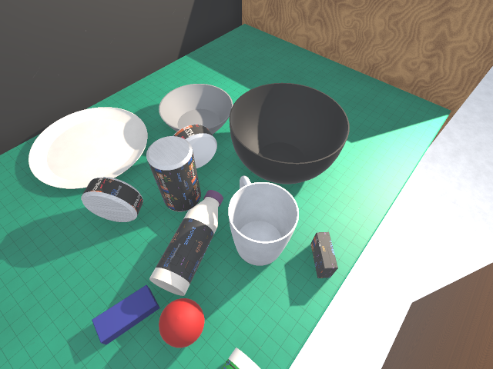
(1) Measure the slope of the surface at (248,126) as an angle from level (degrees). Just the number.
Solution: 60
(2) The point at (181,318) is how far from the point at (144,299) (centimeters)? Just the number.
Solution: 7.6
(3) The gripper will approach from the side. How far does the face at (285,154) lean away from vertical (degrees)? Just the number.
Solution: 90
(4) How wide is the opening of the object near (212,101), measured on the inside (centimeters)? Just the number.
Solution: 14.5
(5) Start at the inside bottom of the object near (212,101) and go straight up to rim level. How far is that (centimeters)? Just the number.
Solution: 4.5
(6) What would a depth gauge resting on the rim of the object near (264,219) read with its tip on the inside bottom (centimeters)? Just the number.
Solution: 9.5
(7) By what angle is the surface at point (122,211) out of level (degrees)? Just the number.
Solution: 90
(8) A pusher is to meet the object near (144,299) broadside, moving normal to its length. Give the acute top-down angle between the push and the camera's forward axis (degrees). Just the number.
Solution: 36
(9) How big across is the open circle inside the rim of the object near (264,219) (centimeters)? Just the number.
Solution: 8.9
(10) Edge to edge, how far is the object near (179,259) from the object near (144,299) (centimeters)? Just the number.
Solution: 0.8
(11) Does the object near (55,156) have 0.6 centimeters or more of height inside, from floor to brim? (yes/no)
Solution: Yes.
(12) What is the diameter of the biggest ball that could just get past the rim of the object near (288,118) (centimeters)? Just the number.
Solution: 19.5
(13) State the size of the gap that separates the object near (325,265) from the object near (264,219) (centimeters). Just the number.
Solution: 4.0
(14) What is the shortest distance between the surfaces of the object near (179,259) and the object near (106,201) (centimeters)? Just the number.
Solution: 7.1
